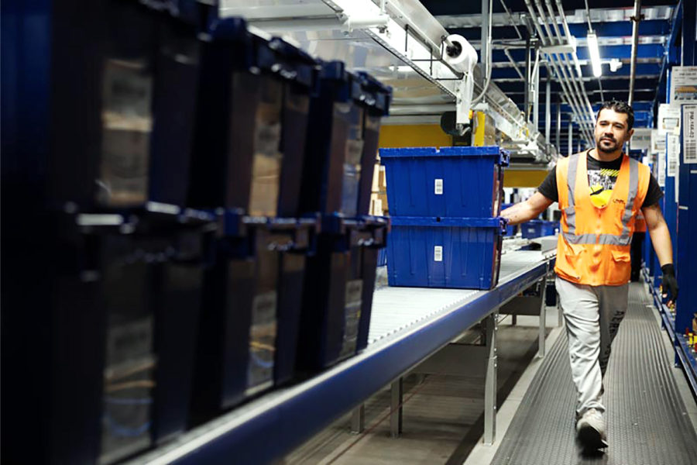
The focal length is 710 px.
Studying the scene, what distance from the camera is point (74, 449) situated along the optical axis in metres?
0.89

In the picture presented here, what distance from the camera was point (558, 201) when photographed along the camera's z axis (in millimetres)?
3910

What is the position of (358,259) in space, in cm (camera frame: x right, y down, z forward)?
(3, 7, 180)

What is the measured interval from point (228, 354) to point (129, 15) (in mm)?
595

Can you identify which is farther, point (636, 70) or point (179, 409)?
point (636, 70)

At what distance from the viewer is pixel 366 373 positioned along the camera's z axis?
1.85 metres

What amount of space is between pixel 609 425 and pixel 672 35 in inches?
212

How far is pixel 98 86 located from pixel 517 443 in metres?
3.57

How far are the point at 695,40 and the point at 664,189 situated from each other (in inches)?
148

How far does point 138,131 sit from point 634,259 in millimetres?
12965

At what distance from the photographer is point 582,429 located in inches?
144

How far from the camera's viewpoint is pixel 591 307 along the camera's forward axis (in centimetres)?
376

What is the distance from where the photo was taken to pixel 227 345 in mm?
1246

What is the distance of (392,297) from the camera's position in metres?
3.37

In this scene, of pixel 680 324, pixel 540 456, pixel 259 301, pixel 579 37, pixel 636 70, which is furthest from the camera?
pixel 636 70

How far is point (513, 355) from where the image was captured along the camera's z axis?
22.5 ft

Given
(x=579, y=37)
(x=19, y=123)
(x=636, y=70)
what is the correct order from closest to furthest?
(x=19, y=123)
(x=579, y=37)
(x=636, y=70)

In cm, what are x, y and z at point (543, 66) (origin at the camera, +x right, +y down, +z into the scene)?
(341, -291, 1237)

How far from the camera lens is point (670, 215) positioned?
868 cm

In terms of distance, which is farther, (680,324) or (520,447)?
(680,324)

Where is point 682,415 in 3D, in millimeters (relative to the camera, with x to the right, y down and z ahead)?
(2081, 1136, 4395)

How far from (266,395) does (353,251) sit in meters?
0.46
